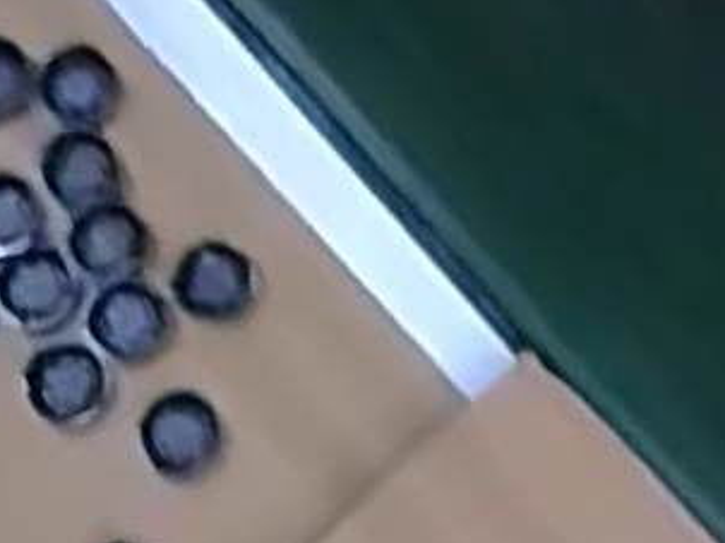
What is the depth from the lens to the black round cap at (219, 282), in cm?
64.7
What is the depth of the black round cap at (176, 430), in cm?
63.9
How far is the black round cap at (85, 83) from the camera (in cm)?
67.3
